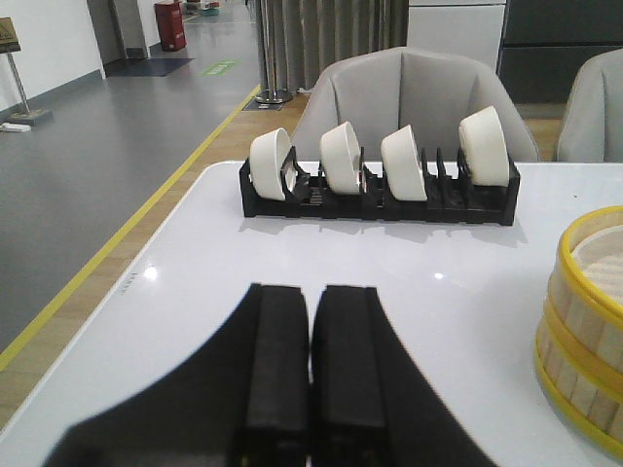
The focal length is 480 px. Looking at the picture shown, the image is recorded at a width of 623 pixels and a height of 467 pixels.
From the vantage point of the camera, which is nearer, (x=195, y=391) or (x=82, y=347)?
(x=195, y=391)

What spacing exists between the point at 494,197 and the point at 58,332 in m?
1.616

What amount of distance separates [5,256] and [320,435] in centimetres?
253.7

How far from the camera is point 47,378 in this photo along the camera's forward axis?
48.1 cm

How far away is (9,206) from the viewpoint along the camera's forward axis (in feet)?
8.568

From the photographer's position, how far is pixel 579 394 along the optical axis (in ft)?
1.295

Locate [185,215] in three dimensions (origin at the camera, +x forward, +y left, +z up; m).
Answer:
(0.762, 0.202, -0.005)

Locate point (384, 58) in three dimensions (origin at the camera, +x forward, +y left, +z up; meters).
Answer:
(1.020, -0.153, 0.326)

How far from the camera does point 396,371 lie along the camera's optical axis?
87 mm

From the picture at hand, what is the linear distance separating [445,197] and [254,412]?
2.248 ft

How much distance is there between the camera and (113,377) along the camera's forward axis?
47.9 centimetres

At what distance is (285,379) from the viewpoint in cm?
8.3

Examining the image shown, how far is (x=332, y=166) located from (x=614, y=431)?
45.9 cm

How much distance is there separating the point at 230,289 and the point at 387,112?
1.977 ft

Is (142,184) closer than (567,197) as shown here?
No

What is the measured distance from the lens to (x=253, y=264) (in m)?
0.639

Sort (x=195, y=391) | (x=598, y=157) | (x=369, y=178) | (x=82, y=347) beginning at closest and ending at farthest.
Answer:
(x=195, y=391), (x=82, y=347), (x=369, y=178), (x=598, y=157)

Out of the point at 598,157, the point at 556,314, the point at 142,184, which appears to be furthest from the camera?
the point at 142,184

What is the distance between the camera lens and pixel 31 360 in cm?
160.1

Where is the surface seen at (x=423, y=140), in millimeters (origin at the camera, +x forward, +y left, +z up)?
(1025, -239, 153)

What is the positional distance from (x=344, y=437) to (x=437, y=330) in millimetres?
473

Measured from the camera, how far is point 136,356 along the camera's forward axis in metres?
0.501

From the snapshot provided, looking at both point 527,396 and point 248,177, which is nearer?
point 527,396
